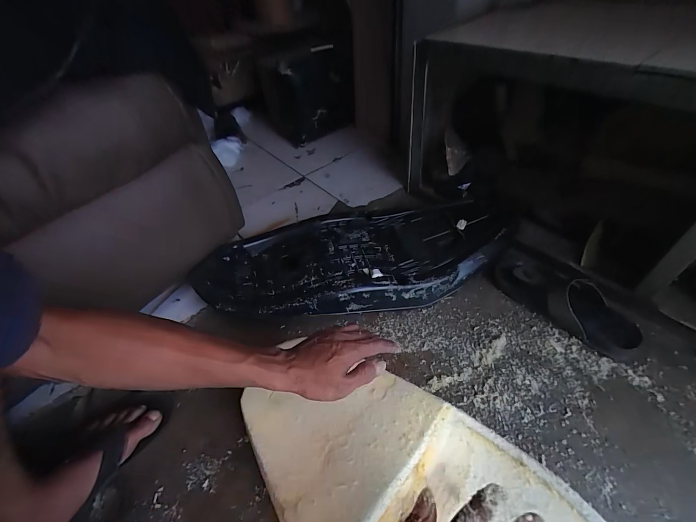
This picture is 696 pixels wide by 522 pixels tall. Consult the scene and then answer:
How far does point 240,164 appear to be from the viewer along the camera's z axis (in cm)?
110.6

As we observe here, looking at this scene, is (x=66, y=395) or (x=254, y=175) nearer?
(x=66, y=395)

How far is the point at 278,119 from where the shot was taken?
3.878ft

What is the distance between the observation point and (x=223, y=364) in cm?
34.2

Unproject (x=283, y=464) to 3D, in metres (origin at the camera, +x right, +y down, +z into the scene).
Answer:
(-0.085, 0.266, 0.407)

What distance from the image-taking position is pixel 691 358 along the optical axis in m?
0.539

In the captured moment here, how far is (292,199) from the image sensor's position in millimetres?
935

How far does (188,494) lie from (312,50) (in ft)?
3.969

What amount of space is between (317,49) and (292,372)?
41.86 inches

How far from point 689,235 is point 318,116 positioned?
0.974 m

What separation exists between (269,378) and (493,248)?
554 mm

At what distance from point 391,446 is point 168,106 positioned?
602 mm

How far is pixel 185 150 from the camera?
0.546m

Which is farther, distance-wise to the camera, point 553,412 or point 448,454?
point 553,412

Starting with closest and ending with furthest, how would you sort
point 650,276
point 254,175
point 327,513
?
point 327,513, point 650,276, point 254,175

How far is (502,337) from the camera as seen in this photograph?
0.599 m

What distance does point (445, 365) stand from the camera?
0.573 meters

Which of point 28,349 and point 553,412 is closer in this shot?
point 28,349

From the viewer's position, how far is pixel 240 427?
534mm

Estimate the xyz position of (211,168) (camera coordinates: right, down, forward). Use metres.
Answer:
(-0.261, -0.177, 0.591)

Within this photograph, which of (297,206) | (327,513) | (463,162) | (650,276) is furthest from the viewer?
(297,206)

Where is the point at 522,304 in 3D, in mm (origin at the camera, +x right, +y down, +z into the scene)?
(359, 89, 642)

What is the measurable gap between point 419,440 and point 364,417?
0.256 ft
